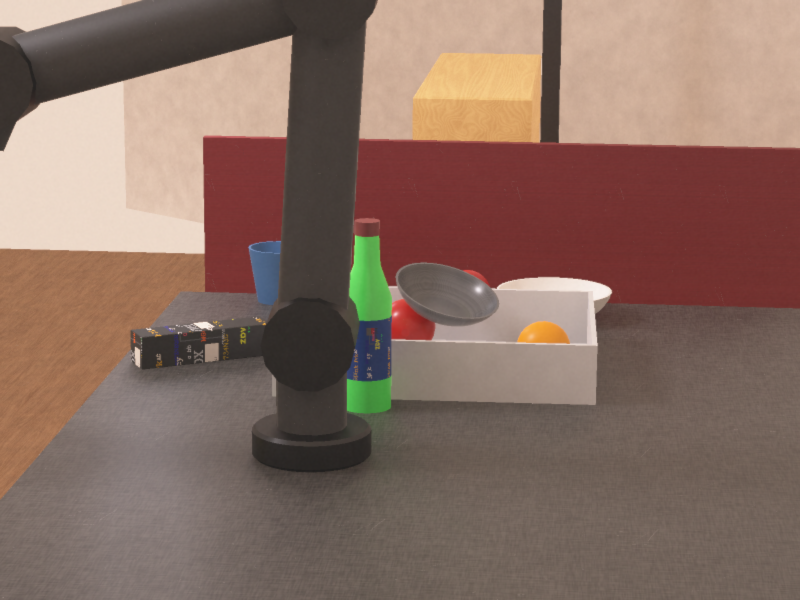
The depth of the bowl at x=446, y=294 is 2.8 m.
In this image, the depth of the box at x=197, y=342 is roughly 2.7 m.
The camera is separated from the bottle at x=373, y=327 by 2.5 m.
The camera depth at the spot at pixel x=324, y=583 is 1.9 m.
The spot at pixel x=570, y=535 lies at roughly 2.1 m from the camera.
Of the spot at pixel x=626, y=366 and the spot at pixel x=390, y=272, the more distant from the viewpoint is the spot at pixel x=390, y=272.
The z-distance from the camera to the spot at pixel x=712, y=541 is 2.0 m.
